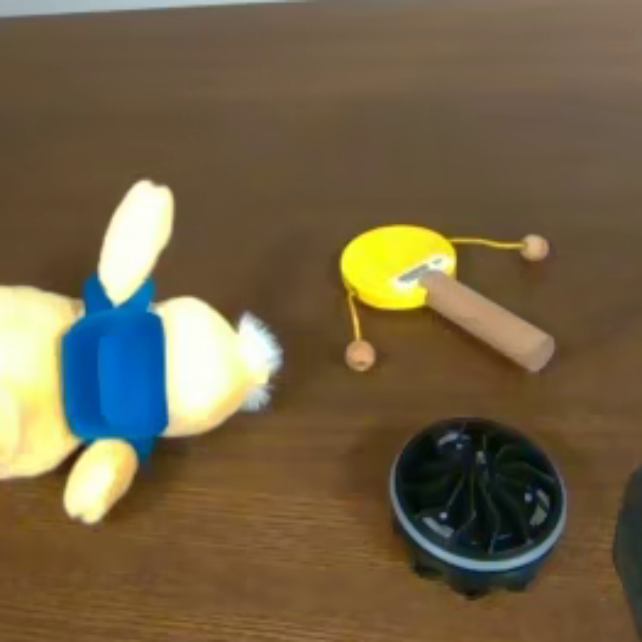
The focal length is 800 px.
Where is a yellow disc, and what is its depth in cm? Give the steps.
Position in the image: (389, 250)
Edge pixels: (340, 267), (455, 267)
Size in pixels = 455 - 340 = 115 px
Actual size ≈ 4.9 cm
Depth = focal length * actual size / size in pixels = 800 * 4.9 / 115 = 34.1 cm
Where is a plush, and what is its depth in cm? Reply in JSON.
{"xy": [96, 374], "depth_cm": 26.1}
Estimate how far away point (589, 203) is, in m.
0.379
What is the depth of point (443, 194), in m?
0.399
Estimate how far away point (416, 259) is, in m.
0.343
